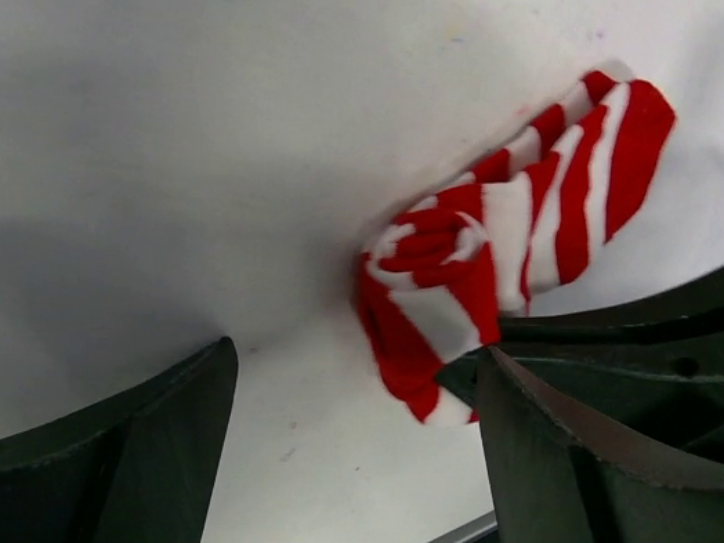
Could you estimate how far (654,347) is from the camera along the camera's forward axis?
0.177 metres

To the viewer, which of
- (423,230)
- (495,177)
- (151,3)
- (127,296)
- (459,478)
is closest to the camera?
(151,3)

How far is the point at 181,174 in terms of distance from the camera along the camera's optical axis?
0.120 meters

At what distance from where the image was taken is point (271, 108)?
12.6cm

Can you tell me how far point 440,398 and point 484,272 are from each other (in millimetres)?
58

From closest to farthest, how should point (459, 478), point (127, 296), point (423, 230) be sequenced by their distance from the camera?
1. point (127, 296)
2. point (423, 230)
3. point (459, 478)

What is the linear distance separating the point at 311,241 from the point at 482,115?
0.069 m

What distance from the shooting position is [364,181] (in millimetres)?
154

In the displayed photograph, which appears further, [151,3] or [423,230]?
[423,230]

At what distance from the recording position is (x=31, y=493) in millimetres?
63

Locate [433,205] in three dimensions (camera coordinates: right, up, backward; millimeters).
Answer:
(22, 20, -165)

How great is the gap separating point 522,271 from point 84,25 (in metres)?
0.156

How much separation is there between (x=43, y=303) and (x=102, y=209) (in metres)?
0.024

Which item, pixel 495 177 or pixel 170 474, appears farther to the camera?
pixel 495 177

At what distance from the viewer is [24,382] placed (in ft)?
0.394

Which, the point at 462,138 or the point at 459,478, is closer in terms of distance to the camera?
the point at 462,138

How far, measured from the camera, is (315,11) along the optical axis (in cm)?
12.1

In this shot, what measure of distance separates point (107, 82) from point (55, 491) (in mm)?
73

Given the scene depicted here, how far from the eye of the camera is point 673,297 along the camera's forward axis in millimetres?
194

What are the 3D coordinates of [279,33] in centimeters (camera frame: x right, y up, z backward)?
(-1.8, 5.1, -11.9)

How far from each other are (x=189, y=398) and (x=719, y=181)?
360mm

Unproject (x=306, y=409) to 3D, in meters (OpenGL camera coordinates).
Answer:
(-0.020, -0.048, -0.188)

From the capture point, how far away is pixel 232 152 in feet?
0.411
